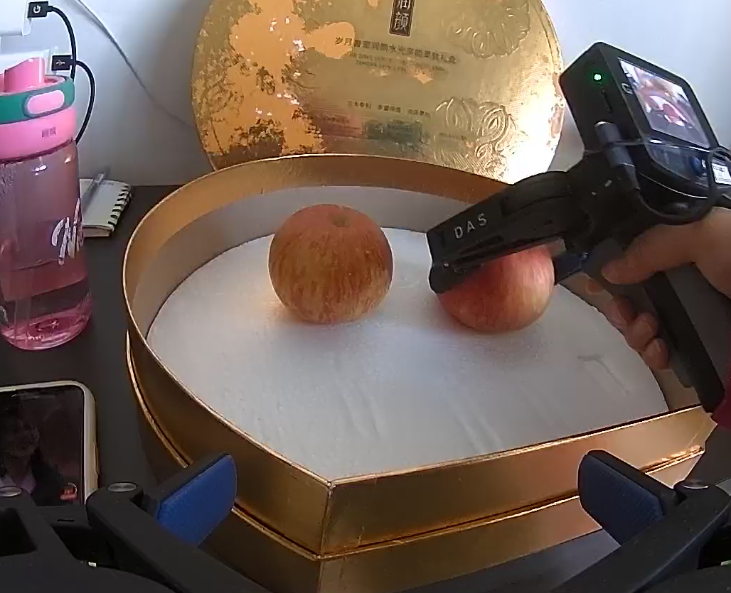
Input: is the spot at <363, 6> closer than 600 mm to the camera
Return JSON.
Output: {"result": true}
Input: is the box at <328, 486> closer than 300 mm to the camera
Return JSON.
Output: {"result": true}
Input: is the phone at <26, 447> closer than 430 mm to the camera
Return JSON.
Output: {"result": true}
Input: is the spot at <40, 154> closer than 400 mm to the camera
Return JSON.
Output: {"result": true}
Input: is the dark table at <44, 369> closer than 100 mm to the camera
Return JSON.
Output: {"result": false}
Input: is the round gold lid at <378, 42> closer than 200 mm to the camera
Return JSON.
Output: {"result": false}
